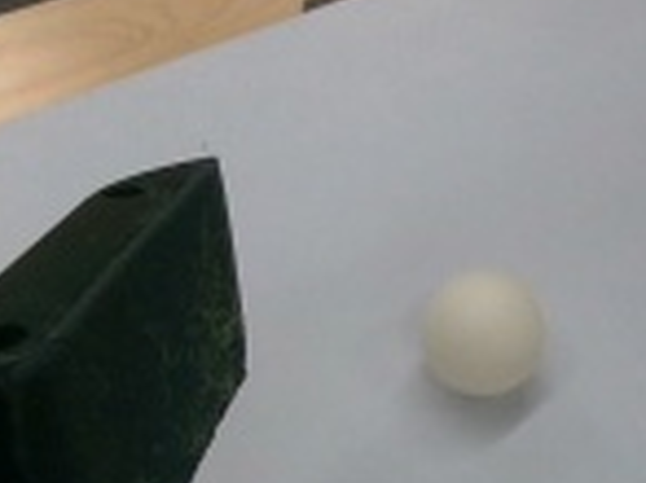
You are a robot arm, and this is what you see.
> Using depth, how far is the spot at x=446, y=463 from the ball near x=485, y=327?
a: 7 centimeters
b: 4 centimeters
c: 15 centimeters
d: 10 centimeters
b
> is the spot at x=261, y=384 further away than 70 centimeters from cam
a: No
b: Yes
a
> Which is further off, the spot at x=446, y=463 or the spot at x=296, y=226?
a: the spot at x=446, y=463
b: the spot at x=296, y=226
b
> In three-dimensional space, how far apart are the spot at x=476, y=248 and the spot at x=270, y=327?
a: 1 centimeter
b: 4 centimeters
c: 8 centimeters
d: 2 centimeters
c
